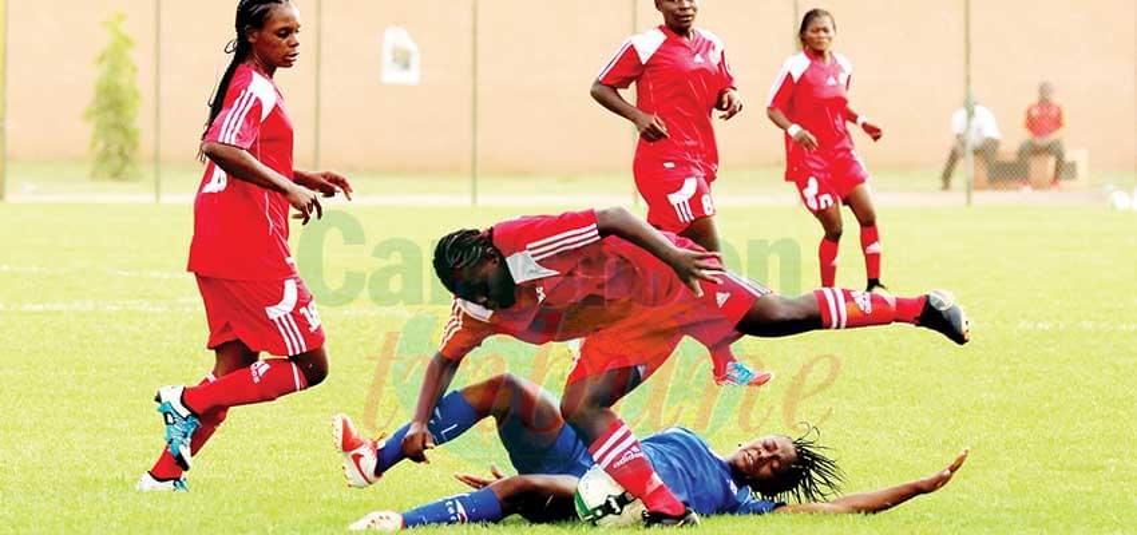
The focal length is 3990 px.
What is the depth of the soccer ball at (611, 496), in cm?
1246.1
